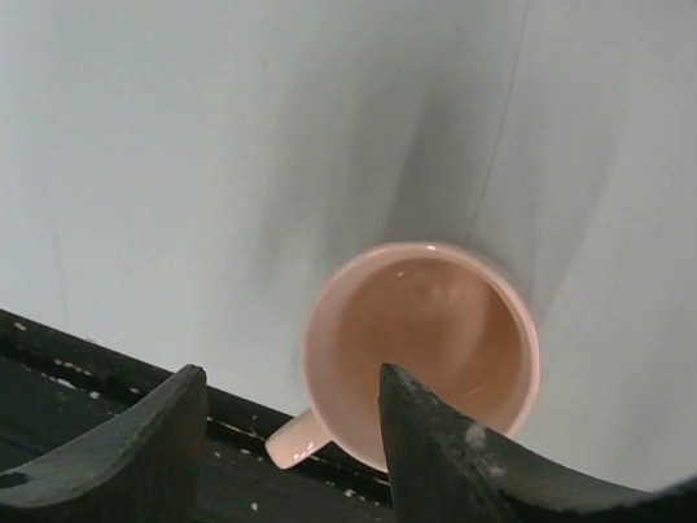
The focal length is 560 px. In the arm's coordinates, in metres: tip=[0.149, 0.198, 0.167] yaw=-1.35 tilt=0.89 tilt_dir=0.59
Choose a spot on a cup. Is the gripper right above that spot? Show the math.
Cup: pixel (417, 310)
Where the gripper would land: (410, 327)
Error right in the image ≈ 0.004 m
Error up in the image ≈ 0.009 m
Image right, in the arm's axes = (cos(yaw), sin(yaw)) = (cos(-1.35), sin(-1.35)) = (0.219, -0.976)
Image up, in the arm's axes = (-sin(yaw), cos(yaw)) = (0.976, 0.219)
Move = error right * image right + error up * image up = 0.004 * (0.219, -0.976) + 0.009 * (0.976, 0.219) = (0.010, -0.002) m
Target = tip + move = (0.149, 0.198) + (0.010, -0.002) = (0.159, 0.196) m
Length of the move = sqrt(0.010^2 + (-0.002)^2) = 0.010 m
Lined up (within 0.02 m)? 0.010 < 0.02, so yes
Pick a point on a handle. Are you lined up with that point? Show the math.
Handle: pixel (299, 439)
Where the gripper would land: (410, 327)
Error right in the image ≈ -0.030 m
Error up in the image ≈ -0.041 m
Image right, in the arm's axes = (cos(yaw), sin(yaw)) = (cos(-1.35), sin(-1.35)) = (0.219, -0.976)
Image up, in the arm's axes = (-sin(yaw), cos(yaw)) = (0.976, 0.219)
Move = error right * image right + error up * image up = -0.030 * (0.219, -0.976) + (-0.041) * (0.976, 0.219) = (-0.047, 0.020) m
Target = tip + move = (0.149, 0.198) + (-0.047, 0.020) = (0.102, 0.218) m
Length of the move = sqrt((-0.047)^2 + 0.020^2) = 0.051 m
Lined up (within 0.02 m)? 0.051 >= 0.02, so no
